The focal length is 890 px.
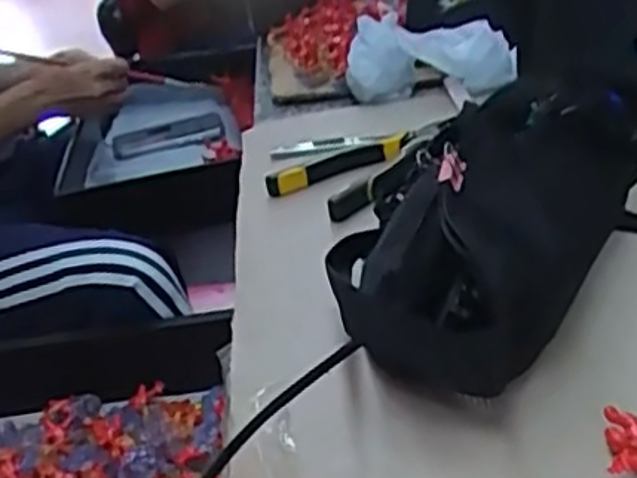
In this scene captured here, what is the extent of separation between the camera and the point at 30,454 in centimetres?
75.5

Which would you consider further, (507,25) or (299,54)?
(299,54)

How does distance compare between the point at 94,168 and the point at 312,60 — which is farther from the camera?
the point at 94,168

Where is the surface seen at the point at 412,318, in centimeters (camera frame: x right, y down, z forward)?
(4.9, 4.2, 46.6)

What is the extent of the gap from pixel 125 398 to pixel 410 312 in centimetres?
50.5

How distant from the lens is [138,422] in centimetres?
82.2

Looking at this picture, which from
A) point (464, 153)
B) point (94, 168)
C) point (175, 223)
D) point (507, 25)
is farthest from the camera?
point (94, 168)

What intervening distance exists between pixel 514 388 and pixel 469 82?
49.9 cm

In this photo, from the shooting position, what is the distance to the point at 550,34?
773 millimetres

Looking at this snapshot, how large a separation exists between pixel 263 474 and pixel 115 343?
1.642 feet

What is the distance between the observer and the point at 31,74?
3.334ft

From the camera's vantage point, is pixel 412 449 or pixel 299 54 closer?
pixel 412 449

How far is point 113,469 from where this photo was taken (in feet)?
2.54

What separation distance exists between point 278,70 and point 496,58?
27.5 centimetres

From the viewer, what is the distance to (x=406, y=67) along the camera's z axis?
903mm

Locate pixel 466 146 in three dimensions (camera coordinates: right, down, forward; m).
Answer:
(0.084, -0.053, 0.503)

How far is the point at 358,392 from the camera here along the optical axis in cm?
46.8

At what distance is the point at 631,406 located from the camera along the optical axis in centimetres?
41.7

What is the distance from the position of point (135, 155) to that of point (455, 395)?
0.88 metres

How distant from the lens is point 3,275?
0.93m

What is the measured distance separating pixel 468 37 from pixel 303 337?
459 mm

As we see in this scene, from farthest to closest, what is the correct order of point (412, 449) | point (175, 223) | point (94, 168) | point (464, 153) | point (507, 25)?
1. point (94, 168)
2. point (175, 223)
3. point (507, 25)
4. point (464, 153)
5. point (412, 449)

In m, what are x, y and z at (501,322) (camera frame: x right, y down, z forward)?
(0.089, 0.041, 0.431)
